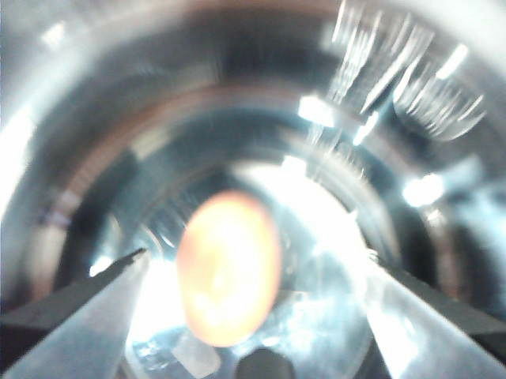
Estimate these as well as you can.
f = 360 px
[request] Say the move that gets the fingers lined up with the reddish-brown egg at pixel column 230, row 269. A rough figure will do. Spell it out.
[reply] one centimetre left and one centimetre down
